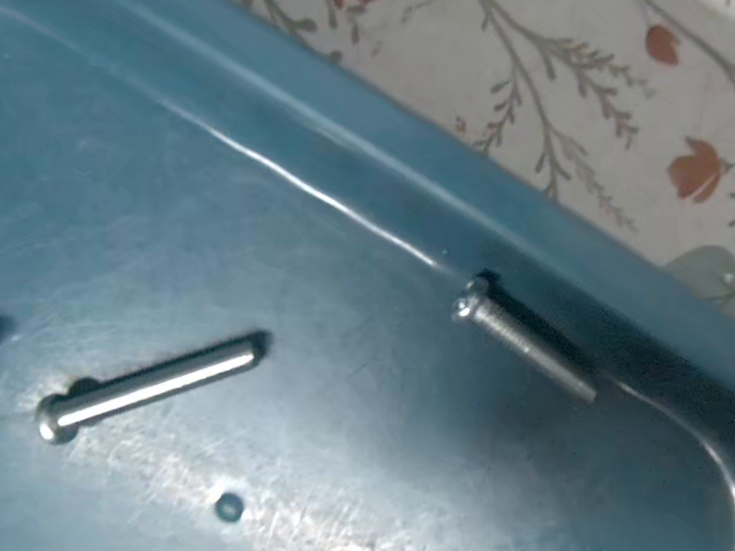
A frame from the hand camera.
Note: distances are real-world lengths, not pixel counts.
Input: How far would I have to move to get from pixel 139,372 to pixel 49,239 in a straight line?
Output: I'd say 2.9 cm.
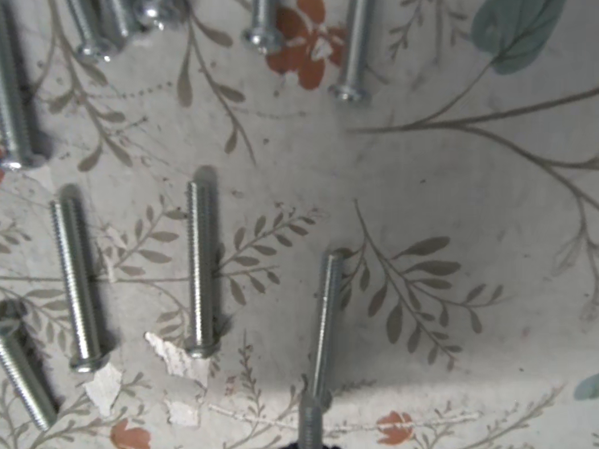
Input: How far would I have to move to get from pixel 329,199 to pixel 432,233 in a straight line?
Output: I'd say 2.9 cm.
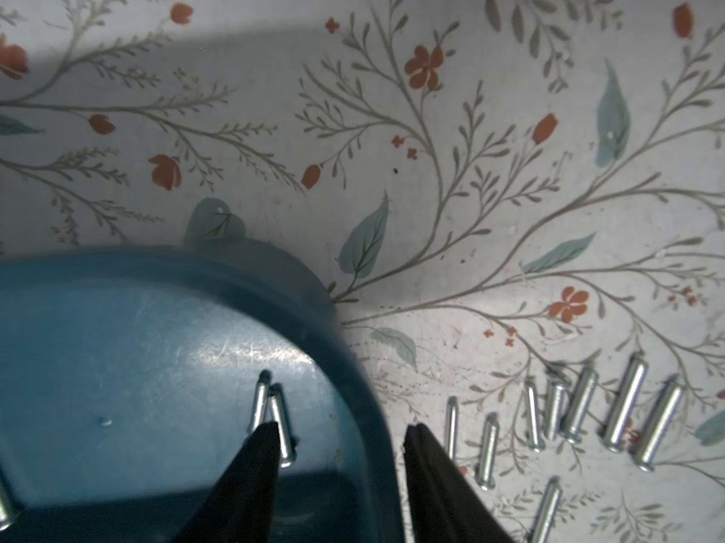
Input: How far would I have to move to get from pixel 220,374 to pixel 493,266 in a straight line?
Output: I'd say 12.2 cm.
